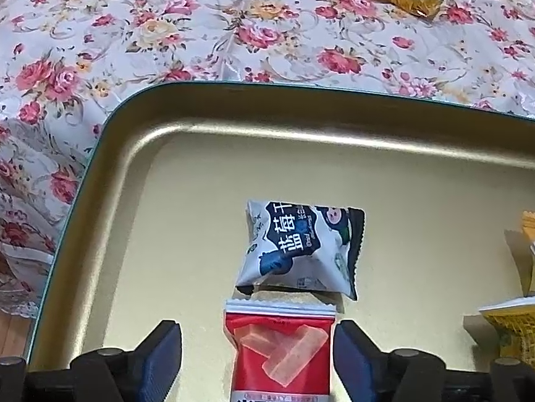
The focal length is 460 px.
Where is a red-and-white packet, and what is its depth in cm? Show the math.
Pixel: (279, 399)
Edges: (233, 379), (329, 381)
Apparent span = √((329 − 233)² + (381 − 379)²) = 96 px
Physical span ≈ 4.1 cm
Distance = focal length × physical span ÷ apparent span = 460 × 4.1 ÷ 96 = 19.6 cm
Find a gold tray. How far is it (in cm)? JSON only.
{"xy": [440, 179], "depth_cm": 25.4}
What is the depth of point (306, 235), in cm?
20.3
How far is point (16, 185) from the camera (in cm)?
29.7
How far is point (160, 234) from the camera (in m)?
0.237
